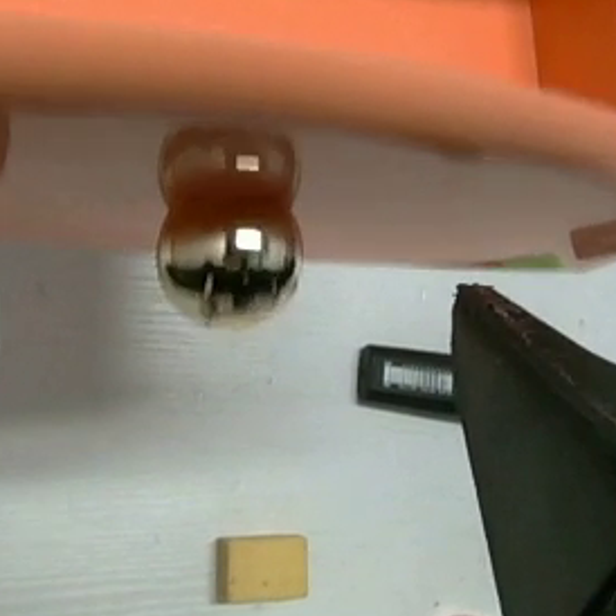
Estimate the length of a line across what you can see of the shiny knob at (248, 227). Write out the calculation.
Real size ≈ 2.0 cm
Opposite edges: (162, 227), (297, 227)
Size in the image = 297 − 162 = 135 px
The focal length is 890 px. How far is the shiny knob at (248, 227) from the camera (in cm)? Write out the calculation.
Distance from the camera = focal length × real size ÷ size in the image = 890 × 2.0 ÷ 135 = 13.2 cm
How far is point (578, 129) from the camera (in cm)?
11.7
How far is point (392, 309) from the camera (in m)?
0.39
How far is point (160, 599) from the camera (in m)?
0.32
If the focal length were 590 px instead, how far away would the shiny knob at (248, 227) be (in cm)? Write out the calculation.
Distance from the camera = focal length × real size ÷ size in the image = 590 × 2.0 ÷ 135 = 8.7 cm
